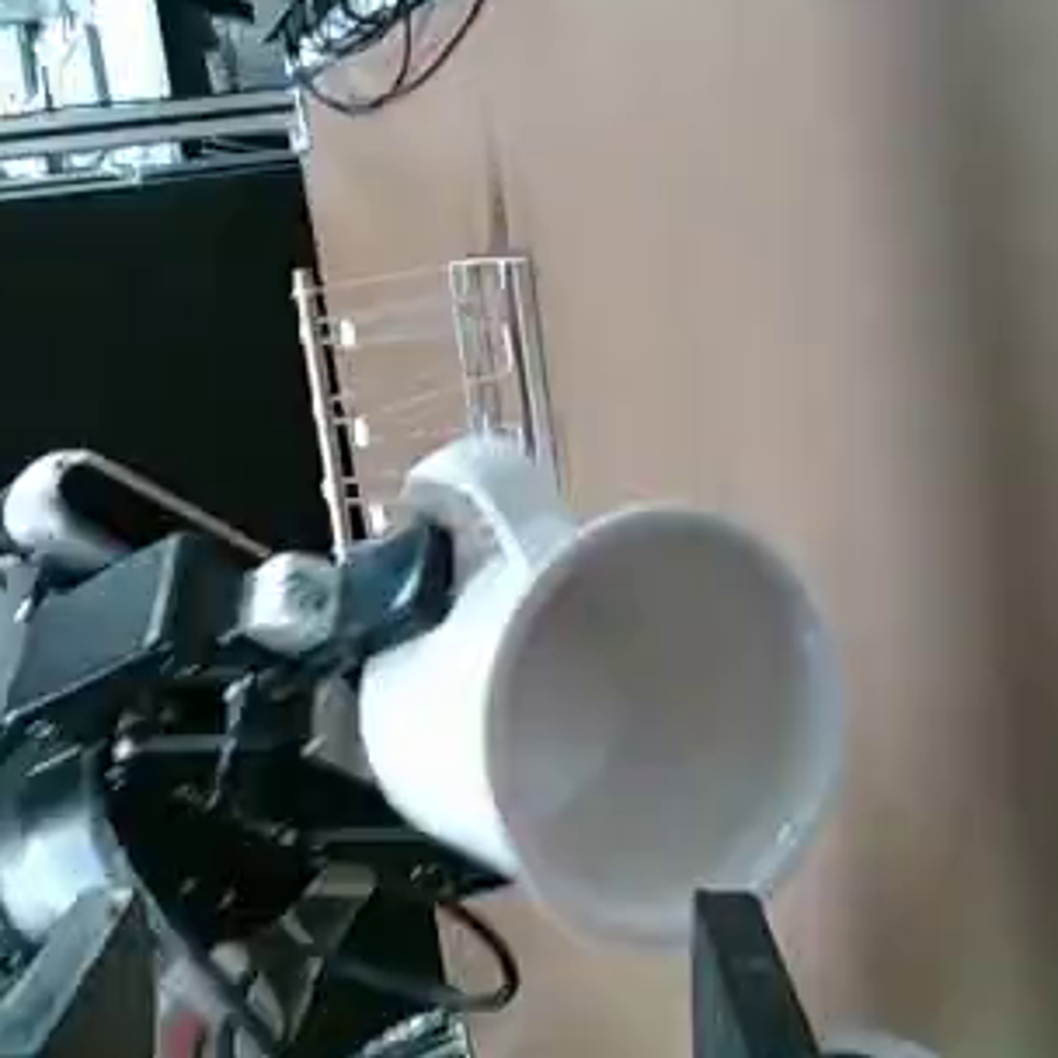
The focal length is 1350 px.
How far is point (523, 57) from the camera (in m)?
1.043
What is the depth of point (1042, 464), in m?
0.659
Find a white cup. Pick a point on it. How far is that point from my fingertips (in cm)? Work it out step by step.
Where the fingertips would meet: at (425, 934), depth ≈ 15.6 cm
White cup: at (614, 725), depth ≈ 29.6 cm
Ahead = object depth - fingertip depth = 29.6 - 15.6 = 14.0 cm
Right of the fingertips ≈ 3.4 cm
Down from the fingertips ≈ 0.3 cm
Total distance = sqrt(ahead^2 + right^2 + down^2) = sqrt(14.0^2 + 3.4^2 + 0.3^2) = 14.4 cm
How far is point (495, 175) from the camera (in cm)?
112.3
